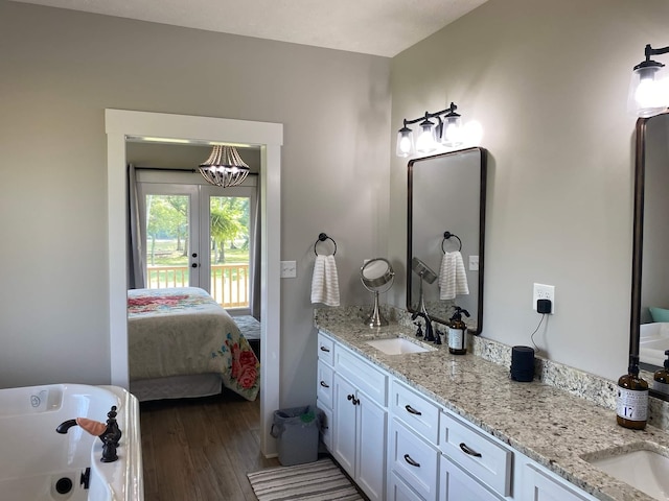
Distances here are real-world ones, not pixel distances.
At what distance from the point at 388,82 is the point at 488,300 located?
1.65m

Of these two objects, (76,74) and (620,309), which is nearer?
(620,309)

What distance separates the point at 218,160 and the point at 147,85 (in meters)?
2.97

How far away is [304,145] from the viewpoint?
3.19m

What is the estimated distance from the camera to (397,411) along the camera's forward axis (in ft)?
7.63

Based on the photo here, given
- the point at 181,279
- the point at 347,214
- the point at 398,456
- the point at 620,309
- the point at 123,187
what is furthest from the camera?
the point at 181,279

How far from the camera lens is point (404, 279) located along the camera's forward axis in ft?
10.7

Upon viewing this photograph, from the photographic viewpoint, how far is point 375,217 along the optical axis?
339cm

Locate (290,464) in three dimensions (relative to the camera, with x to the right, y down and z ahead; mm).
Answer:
(-273, 1322, 3117)

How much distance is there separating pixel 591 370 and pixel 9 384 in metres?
2.80

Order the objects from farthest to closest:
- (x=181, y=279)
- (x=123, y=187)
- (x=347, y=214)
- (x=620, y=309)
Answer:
(x=181, y=279) → (x=347, y=214) → (x=123, y=187) → (x=620, y=309)

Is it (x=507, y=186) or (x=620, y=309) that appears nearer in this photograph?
(x=620, y=309)

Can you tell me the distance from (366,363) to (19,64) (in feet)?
7.67

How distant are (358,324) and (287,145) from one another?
122 cm

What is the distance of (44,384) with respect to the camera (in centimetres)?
272

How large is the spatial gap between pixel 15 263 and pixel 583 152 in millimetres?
2744

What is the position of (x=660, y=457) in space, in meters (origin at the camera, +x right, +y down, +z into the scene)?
(0.97, 0.62, 1.51)

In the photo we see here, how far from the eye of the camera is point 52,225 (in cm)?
268

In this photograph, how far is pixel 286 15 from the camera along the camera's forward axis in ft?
8.81

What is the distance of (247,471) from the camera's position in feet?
10.0

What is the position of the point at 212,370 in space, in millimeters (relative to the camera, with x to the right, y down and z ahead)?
(-994, 977, 4133)

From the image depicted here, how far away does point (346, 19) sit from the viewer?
2.73 metres

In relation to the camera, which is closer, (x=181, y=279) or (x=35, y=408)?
(x=35, y=408)
